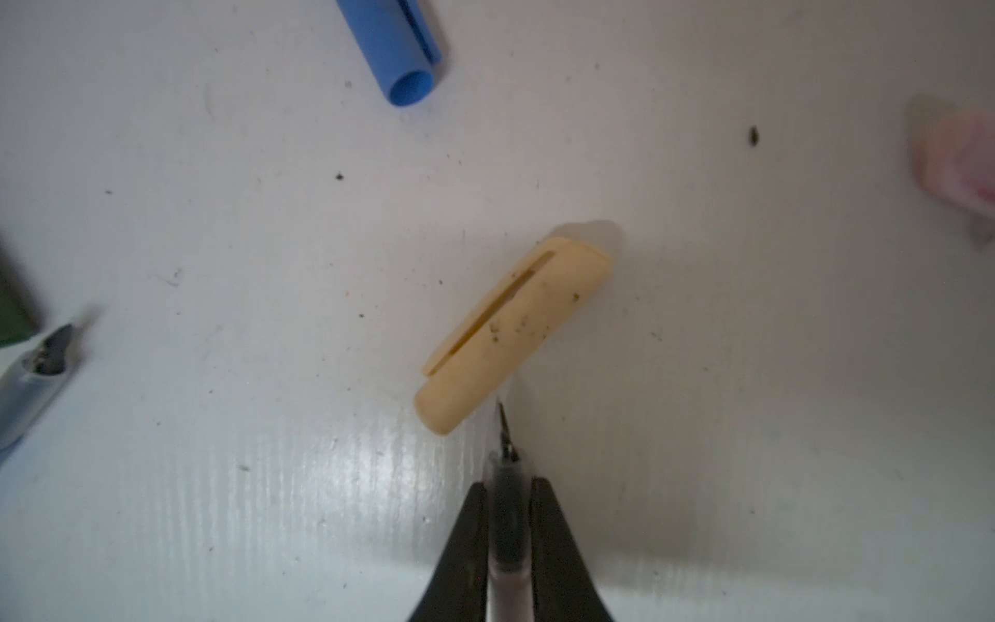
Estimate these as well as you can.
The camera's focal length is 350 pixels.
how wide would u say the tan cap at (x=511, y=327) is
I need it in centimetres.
1.8 cm
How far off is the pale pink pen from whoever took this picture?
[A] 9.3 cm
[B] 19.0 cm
A
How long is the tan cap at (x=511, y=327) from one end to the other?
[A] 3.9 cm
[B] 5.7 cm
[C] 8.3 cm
B
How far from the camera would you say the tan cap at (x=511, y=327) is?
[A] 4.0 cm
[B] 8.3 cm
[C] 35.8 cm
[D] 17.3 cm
B
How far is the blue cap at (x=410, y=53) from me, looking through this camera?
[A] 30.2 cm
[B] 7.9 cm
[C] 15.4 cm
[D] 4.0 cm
B
